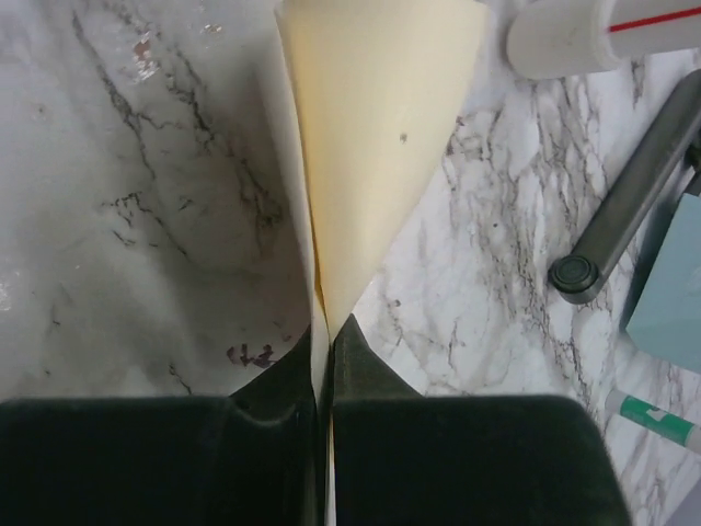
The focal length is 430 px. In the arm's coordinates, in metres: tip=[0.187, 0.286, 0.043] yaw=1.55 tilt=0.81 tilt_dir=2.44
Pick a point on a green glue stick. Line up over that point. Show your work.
Green glue stick: at (639, 411)
Spot straight below the gripper: (295, 296)
Error right in the image ≈ 0.286 m
Error up in the image ≈ -0.152 m
Image right, in the arm's axes = (cos(yaw), sin(yaw)) = (cos(1.55), sin(1.55)) = (0.021, 1.000)
Image up, in the arm's axes = (-sin(yaw), cos(yaw)) = (-1.000, 0.021)
Move = error right * image right + error up * image up = 0.286 * (0.021, 1.000) + (-0.152) * (-1.000, 0.021) = (0.158, 0.283) m
Goal = tip + move = (0.187, 0.286) + (0.158, 0.283) = (0.345, 0.569) m
Distance to move = sqrt(0.158^2 + 0.283^2) = 0.324 m
Lined up to begin with (within 0.02 m)? 0.324 >= 0.02, so no
